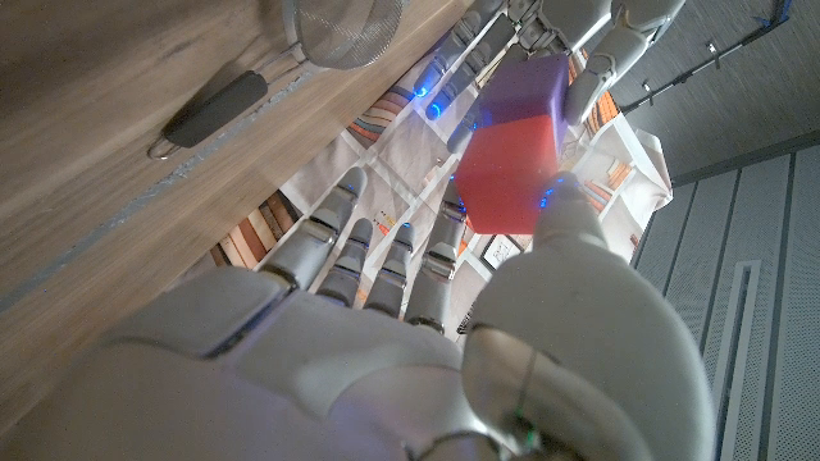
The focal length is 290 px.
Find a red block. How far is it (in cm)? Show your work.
Pixel: (508, 167)
Edge pixels: (455, 180), (555, 173)
Apparent span = sqrt((555 - 455)^2 + (180 - 173)^2) = 100 px
Real span: about 4.3 cm
Distance = focal length * real span / apparent span = 290 * 4.3 / 100 = 12.5 cm
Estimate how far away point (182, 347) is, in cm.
5.3
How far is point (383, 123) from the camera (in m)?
0.654
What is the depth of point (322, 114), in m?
0.466
